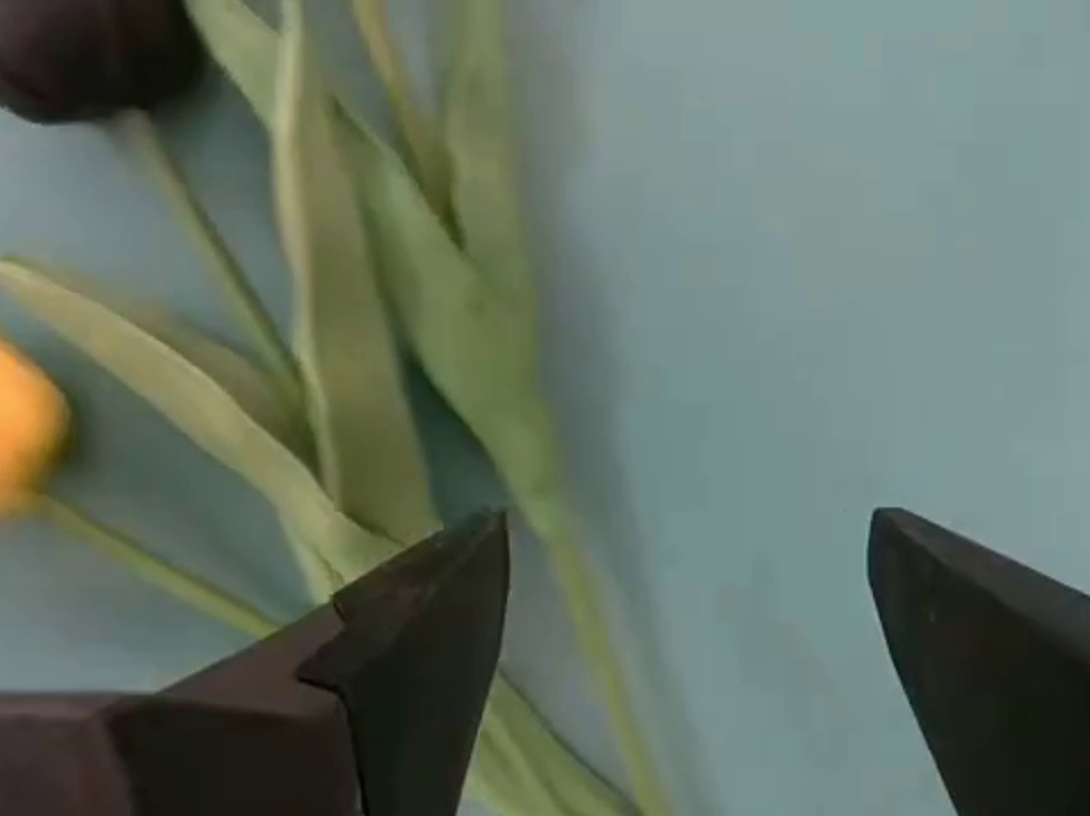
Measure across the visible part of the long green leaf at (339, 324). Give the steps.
Physical span ≈ 8.3 cm
Opposite edges: (281, 70), (387, 533)
Span in the image = √((387 - 281)² + (533 - 70)²) = 475 px
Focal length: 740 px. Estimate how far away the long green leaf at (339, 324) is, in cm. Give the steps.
Depth = focal length · physical span / span in the image = 740 · 8.3 / 475 = 12.9 cm
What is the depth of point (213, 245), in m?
0.136
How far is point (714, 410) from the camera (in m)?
0.162
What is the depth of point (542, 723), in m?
0.161
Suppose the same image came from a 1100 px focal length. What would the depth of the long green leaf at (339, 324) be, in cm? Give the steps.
Depth = focal length · physical span / span in the image = 1100 · 8.3 / 475 = 19.2 cm
